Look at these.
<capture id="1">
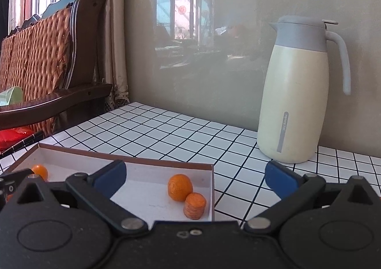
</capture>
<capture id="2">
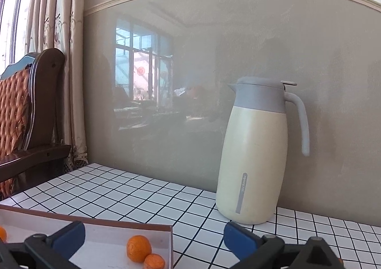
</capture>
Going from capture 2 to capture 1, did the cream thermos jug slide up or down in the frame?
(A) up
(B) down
A
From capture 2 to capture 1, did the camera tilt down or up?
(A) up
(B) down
B
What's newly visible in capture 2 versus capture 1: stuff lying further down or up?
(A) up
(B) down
A
